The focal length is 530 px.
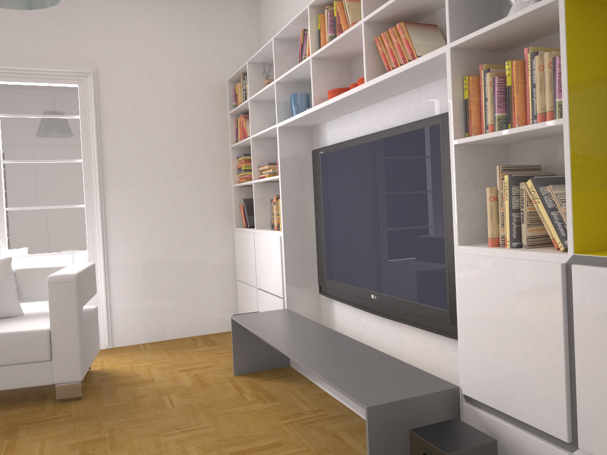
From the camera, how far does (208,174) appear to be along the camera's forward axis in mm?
5109

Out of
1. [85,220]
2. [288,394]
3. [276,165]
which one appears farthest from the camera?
[85,220]

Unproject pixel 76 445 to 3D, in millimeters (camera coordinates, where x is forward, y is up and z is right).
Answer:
(2782, -1211, -1203)

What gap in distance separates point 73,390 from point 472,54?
3.11m

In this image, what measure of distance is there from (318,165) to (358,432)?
1836 mm

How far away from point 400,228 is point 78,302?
2.14 meters

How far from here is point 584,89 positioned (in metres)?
1.64

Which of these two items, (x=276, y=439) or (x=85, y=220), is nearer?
(x=276, y=439)

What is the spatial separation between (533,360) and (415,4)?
66.3 inches

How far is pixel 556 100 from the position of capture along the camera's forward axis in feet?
5.52

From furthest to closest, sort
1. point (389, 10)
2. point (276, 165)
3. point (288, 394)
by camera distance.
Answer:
point (276, 165), point (288, 394), point (389, 10)

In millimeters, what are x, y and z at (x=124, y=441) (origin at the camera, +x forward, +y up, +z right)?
(2797, -1199, -951)

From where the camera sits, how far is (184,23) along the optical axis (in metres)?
5.02

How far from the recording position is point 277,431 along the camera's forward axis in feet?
9.28

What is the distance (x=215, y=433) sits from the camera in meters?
2.84

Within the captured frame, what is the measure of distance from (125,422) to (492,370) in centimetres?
215

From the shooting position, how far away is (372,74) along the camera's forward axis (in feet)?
8.98

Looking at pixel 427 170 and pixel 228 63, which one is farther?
pixel 228 63

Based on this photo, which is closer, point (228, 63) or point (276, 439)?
point (276, 439)

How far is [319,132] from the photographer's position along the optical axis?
3.94 m

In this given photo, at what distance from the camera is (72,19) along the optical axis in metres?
4.63

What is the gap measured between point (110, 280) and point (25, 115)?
1.61 meters

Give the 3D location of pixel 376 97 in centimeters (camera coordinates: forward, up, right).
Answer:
(299, 68, 41)
